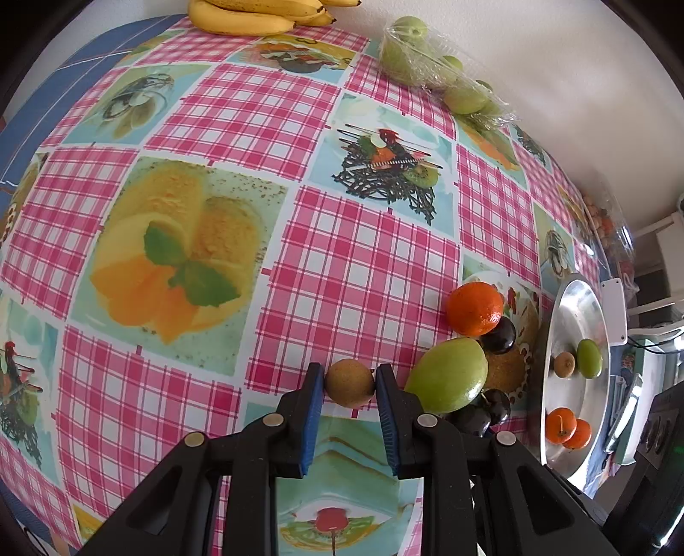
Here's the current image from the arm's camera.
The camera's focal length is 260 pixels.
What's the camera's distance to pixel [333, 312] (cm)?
14.5cm
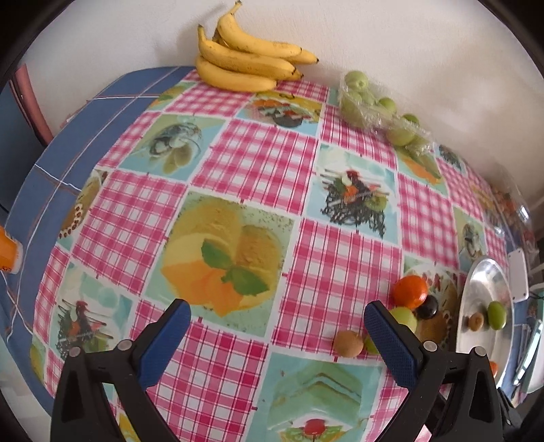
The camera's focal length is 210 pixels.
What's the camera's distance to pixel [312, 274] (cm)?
18.8cm
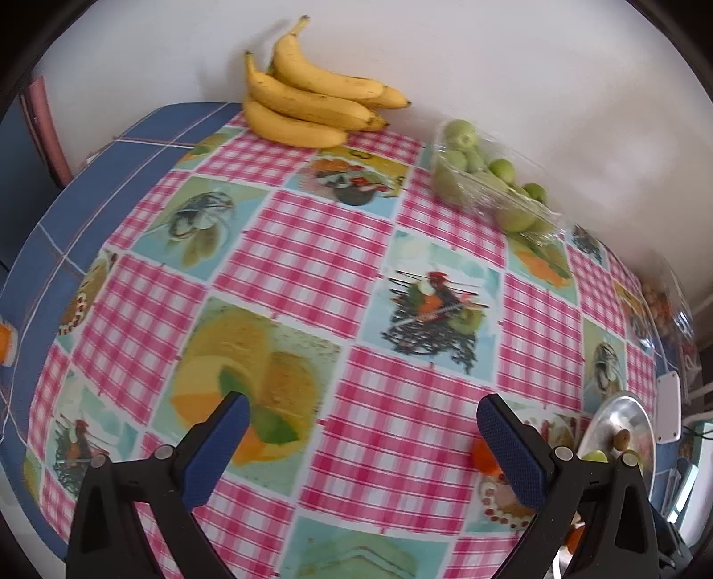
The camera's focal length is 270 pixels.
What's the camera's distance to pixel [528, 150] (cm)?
29.4cm
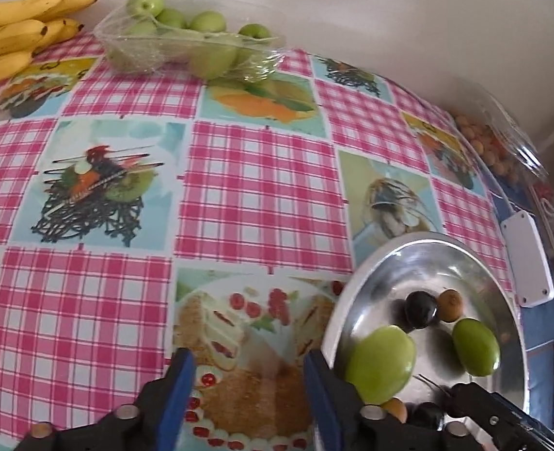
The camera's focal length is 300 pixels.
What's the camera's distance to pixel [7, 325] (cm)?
11.8cm
